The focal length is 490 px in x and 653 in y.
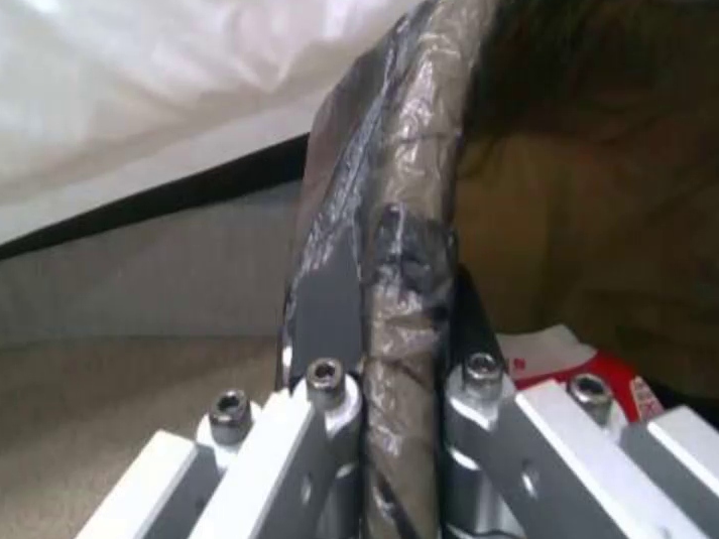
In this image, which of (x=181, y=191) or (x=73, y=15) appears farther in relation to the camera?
(x=181, y=191)

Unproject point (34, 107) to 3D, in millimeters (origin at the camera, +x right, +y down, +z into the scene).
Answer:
(-255, -95, 366)

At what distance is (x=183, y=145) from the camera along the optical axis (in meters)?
0.438

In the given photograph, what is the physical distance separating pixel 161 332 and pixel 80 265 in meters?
0.119

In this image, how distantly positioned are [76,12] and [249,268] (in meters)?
0.319

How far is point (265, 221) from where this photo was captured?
598mm

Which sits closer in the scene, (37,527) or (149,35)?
(149,35)

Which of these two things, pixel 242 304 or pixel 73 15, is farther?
pixel 242 304

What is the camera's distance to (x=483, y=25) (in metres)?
0.118

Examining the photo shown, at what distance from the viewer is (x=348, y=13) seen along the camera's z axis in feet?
1.293

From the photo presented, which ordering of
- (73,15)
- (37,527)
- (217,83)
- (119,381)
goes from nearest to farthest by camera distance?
(73,15) < (217,83) < (37,527) < (119,381)

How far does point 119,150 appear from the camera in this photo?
419mm

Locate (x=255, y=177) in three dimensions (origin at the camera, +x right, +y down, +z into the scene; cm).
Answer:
(-12.3, -8.1, 57.0)

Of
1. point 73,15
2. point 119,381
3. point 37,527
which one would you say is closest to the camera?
point 73,15

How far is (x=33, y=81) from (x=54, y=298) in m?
0.294

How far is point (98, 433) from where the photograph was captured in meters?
0.547

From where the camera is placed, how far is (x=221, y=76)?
39.9 centimetres

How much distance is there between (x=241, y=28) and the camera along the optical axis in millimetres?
381

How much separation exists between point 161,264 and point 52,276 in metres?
0.126

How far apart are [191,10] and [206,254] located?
279mm

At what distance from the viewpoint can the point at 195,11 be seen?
365 mm

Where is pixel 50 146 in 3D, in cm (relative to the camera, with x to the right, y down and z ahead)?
(-25.6, -7.6, 38.9)

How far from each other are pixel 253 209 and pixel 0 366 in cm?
34.9
